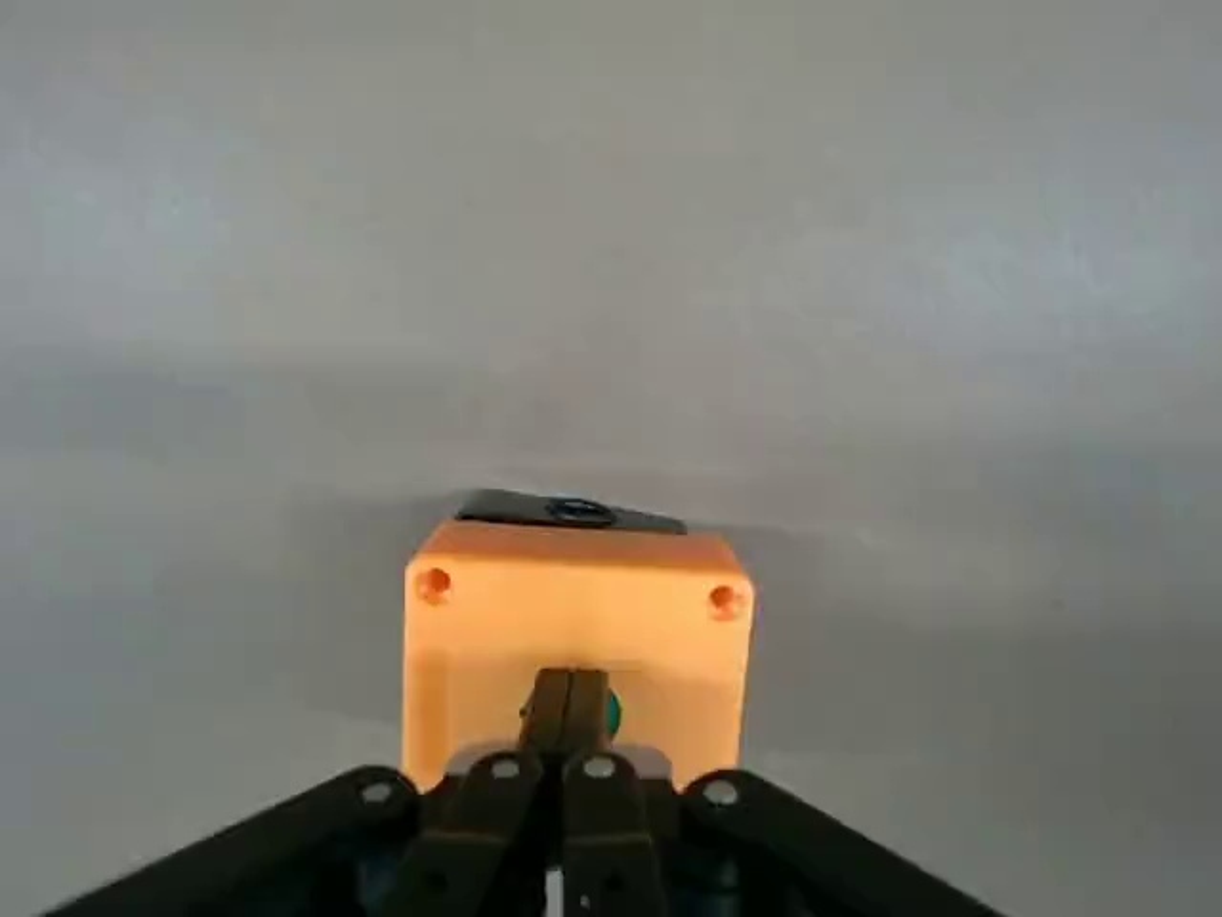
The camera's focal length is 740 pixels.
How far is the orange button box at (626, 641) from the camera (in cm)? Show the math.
True size: about 7.6 cm
Endpoints: (405, 638), (751, 643)
Size in pixels = sqrt((751 - 405)^2 + (643 - 638)^2) = 346 px
Distance = focal length * true size / size in pixels = 740 * 7.6 / 346 = 16.3 cm
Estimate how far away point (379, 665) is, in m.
0.247
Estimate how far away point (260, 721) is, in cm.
24.9
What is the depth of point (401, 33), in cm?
21.7
